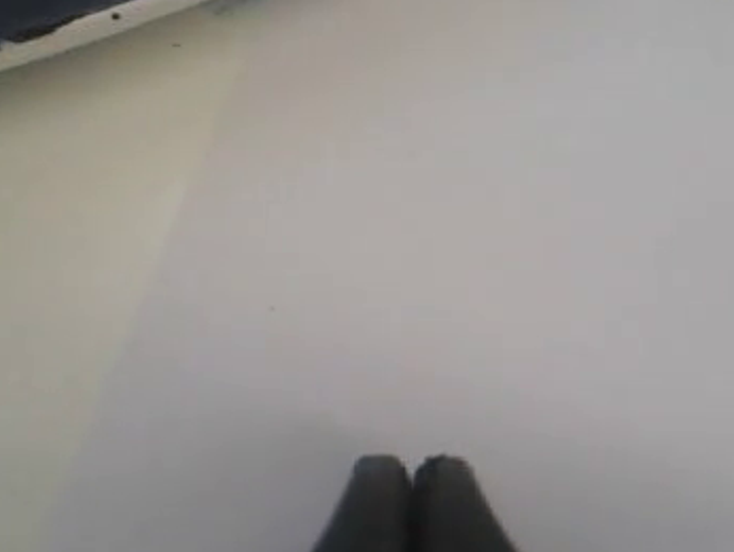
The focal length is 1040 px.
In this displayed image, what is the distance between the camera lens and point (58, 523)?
0.128m

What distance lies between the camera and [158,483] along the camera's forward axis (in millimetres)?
132

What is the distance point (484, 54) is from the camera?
185 millimetres

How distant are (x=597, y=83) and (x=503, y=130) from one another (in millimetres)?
21

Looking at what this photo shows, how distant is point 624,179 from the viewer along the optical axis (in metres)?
0.167

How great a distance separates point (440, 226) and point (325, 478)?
46 millimetres

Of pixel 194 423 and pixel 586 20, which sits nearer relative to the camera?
pixel 194 423

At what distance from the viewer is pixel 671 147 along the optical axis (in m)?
0.172

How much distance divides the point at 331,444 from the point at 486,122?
6.6 centimetres

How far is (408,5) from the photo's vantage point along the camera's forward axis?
0.634ft

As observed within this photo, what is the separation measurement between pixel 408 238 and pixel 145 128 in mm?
48

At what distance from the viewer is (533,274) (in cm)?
15.4

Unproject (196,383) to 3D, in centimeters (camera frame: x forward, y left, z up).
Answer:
(14.1, 2.3, -1.4)

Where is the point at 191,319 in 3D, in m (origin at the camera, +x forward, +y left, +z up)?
(0.147, 0.024, -0.006)

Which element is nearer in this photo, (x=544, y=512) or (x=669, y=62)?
(x=544, y=512)

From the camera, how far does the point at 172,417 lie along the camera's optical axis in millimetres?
137

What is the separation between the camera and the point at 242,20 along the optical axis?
189 millimetres

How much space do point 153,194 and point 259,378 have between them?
38 mm

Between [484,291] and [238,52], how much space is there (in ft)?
0.214

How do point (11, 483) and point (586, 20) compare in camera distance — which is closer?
point (11, 483)

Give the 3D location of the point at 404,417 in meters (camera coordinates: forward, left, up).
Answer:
(0.139, -0.005, -0.019)
